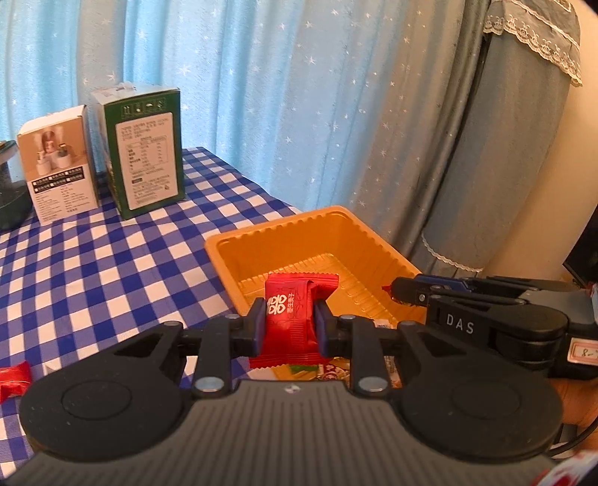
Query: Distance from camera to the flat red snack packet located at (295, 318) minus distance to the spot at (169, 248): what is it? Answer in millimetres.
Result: -257
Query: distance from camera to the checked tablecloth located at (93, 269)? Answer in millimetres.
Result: 327
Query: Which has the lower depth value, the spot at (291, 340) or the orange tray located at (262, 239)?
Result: spot at (291, 340)
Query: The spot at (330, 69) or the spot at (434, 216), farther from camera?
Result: spot at (434, 216)
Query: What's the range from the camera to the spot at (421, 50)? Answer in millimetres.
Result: 811
